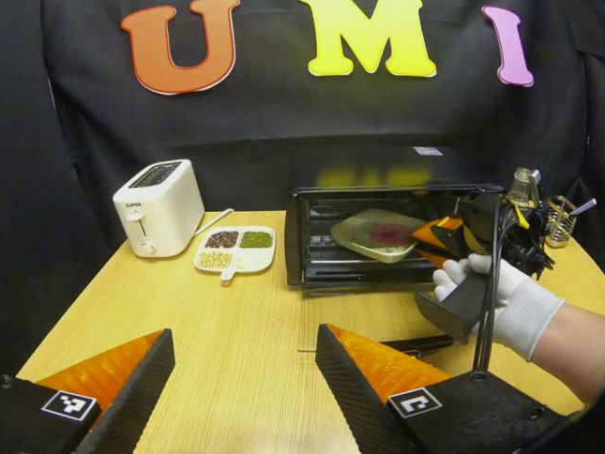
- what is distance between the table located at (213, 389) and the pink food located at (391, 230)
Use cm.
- 38.8 centimetres
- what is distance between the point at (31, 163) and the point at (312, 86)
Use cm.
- 70.2 centimetres
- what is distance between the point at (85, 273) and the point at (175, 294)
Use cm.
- 45.0 centimetres
